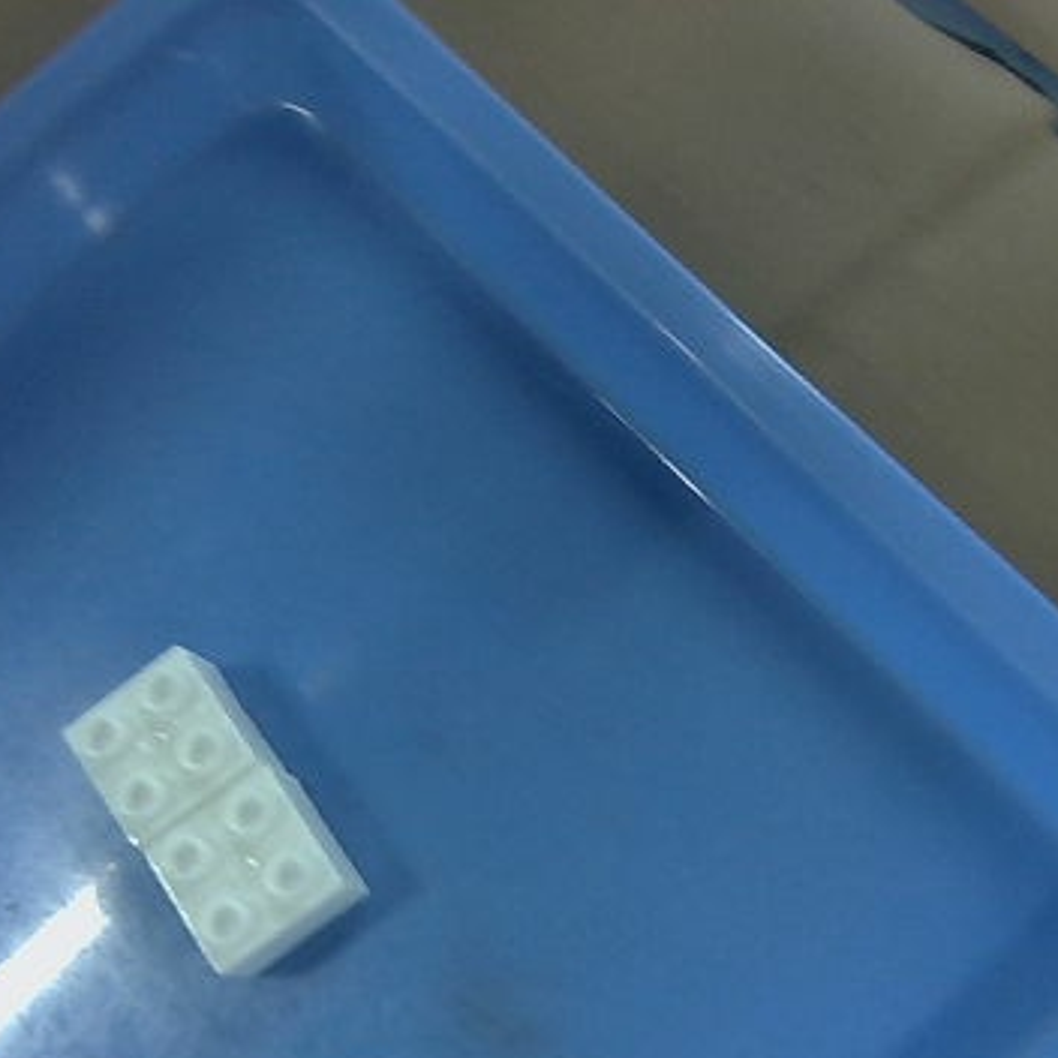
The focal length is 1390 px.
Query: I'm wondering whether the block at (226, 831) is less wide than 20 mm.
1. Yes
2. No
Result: 2.
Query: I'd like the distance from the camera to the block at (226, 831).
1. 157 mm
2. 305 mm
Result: 2.
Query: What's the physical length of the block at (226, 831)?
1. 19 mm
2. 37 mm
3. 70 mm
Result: 3.
